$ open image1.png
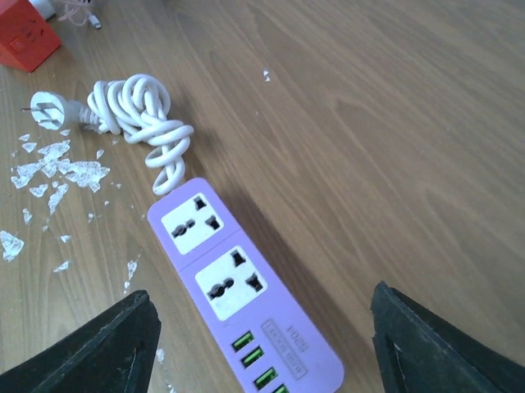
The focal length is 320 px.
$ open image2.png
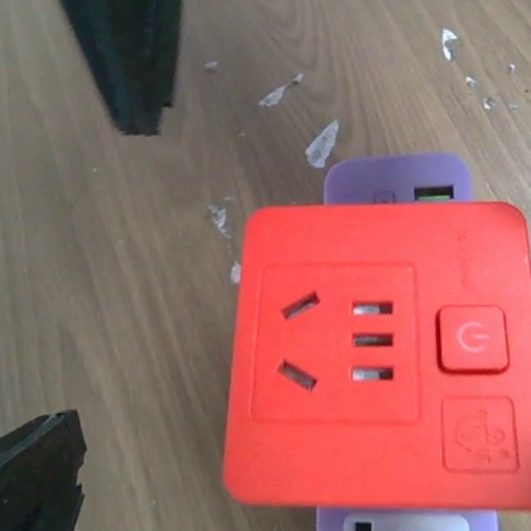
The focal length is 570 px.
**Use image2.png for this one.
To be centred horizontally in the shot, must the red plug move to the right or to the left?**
Left.

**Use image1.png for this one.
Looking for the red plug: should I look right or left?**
Left.

